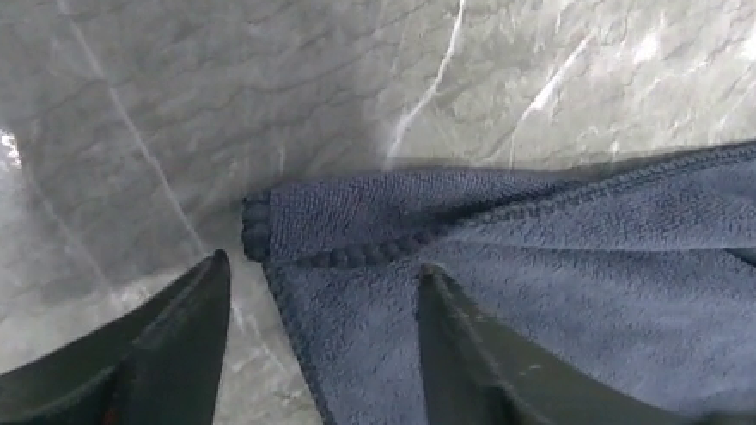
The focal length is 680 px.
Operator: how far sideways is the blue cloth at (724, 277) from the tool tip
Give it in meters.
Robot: Maybe 0.119 m right.
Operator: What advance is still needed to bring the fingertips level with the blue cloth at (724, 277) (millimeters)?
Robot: Approximately 30 mm.
